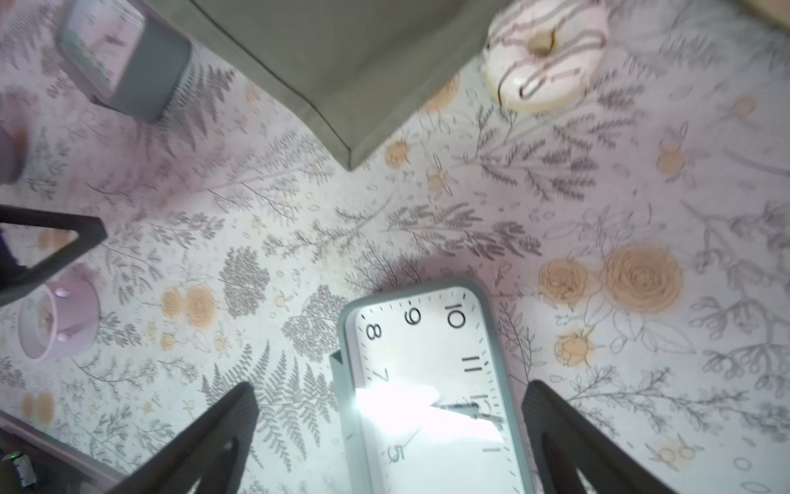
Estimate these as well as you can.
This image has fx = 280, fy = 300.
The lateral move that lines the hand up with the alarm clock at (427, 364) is 0.9 inches right.
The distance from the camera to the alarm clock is 6.9 inches.
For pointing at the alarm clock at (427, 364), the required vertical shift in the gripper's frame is down.
